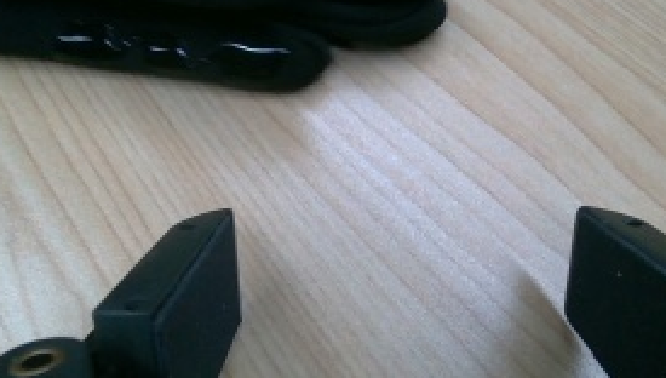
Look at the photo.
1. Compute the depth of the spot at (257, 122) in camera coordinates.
5.0 in
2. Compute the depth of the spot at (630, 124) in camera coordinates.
5.0 in
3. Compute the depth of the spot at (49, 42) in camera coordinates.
5.1 in
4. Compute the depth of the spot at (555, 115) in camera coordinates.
5.1 in
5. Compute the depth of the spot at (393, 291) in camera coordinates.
4.2 in
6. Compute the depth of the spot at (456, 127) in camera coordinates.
5.0 in
